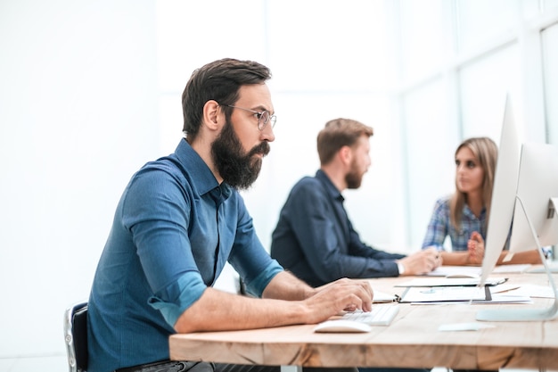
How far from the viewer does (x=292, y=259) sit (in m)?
2.97

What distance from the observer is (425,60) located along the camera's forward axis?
541 cm

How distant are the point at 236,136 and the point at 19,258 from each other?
11.7 feet

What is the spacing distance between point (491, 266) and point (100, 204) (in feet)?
13.0

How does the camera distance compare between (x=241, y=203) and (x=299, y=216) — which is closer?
(x=241, y=203)

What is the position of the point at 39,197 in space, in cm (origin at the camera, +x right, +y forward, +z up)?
(-176, 489, -9)

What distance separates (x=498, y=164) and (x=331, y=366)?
1.73 feet

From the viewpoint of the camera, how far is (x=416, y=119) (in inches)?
228

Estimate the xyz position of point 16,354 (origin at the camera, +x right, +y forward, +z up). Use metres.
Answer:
(-1.86, 4.70, -1.19)

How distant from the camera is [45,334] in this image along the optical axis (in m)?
4.86

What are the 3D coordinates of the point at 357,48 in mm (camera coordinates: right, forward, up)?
(727, 6121, 1265)

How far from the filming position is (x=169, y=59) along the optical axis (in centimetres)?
591

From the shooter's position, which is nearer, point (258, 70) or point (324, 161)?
point (258, 70)

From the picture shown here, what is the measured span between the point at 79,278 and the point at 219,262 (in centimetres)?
345

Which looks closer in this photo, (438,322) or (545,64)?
(438,322)

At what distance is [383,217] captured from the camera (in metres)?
6.26

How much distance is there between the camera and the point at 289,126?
6.11 metres

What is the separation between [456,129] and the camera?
4.76 meters

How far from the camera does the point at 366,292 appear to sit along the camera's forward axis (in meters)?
1.62

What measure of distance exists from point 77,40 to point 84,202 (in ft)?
4.01

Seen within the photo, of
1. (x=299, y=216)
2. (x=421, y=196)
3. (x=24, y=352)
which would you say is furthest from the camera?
(x=421, y=196)

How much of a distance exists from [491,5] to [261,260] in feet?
9.20

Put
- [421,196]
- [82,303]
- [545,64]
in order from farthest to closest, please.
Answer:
[421,196] → [545,64] → [82,303]
